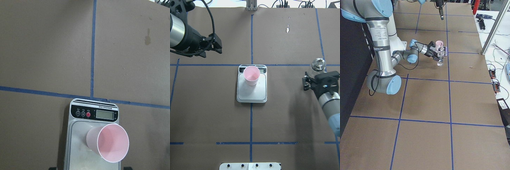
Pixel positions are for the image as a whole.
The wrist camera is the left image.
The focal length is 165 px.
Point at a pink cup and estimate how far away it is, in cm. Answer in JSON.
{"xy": [108, 142], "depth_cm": 41.5}
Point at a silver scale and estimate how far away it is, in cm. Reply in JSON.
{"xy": [75, 136], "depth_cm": 41.6}
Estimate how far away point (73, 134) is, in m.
0.41
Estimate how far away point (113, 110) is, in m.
0.48
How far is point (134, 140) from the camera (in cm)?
50.8
